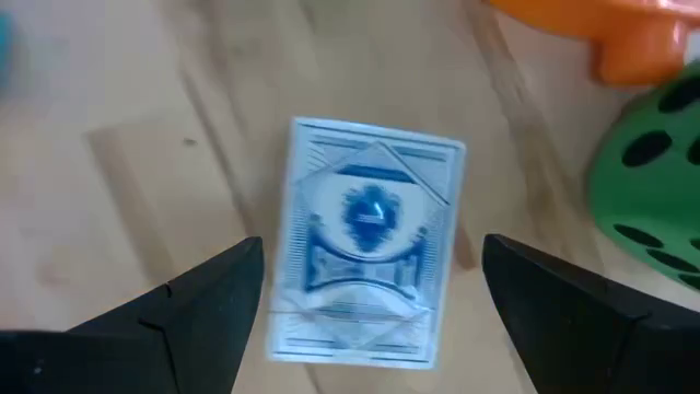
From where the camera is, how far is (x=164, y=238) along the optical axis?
0.144 meters

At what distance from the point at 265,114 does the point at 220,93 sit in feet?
0.064

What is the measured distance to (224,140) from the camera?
14.4 cm

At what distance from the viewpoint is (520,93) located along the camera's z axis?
15.7cm

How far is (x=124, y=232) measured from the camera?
14.2 centimetres

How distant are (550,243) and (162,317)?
6.37 inches

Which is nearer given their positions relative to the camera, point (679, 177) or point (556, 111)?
point (679, 177)

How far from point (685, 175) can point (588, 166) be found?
47 mm

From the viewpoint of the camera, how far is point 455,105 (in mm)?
154

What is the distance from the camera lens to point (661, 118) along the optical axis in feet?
0.450

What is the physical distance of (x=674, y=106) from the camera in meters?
0.136

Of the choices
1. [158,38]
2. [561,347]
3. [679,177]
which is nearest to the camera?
[561,347]

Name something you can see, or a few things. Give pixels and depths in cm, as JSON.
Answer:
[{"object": "small blue-backed card pack", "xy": [366, 257], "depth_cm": 13.0}]

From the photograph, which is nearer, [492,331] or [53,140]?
[53,140]

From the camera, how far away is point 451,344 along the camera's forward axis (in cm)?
16.1

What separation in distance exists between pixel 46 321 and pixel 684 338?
19.3 cm

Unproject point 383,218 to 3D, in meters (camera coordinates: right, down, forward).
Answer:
(0.013, 0.008, 0.130)

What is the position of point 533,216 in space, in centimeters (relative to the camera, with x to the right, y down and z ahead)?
(8.4, 0.9, 16.2)
